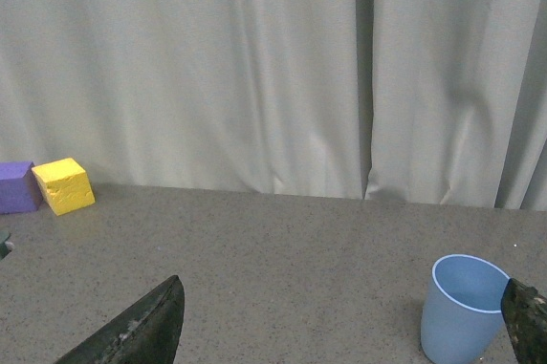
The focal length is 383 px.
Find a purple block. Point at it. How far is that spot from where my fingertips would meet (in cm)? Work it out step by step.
Where the fingertips would meet: pixel (344, 290), depth ≈ 10.2 cm
Purple block: pixel (17, 186), depth ≈ 57.5 cm
Forward = object depth − fingertip depth = 57.5 − 10.2 = 47.3 cm
Right of the fingertips ≈ -44.8 cm
Down from the fingertips ≈ -7.3 cm
Straight-line distance = √(forward² + right² + down²) = √(47.3² + (-44.8)² + (-7.3)²) = 65.6 cm
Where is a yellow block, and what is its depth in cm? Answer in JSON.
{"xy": [64, 186], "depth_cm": 58.7}
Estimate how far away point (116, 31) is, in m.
0.540
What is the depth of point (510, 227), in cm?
64.1
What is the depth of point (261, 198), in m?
0.683
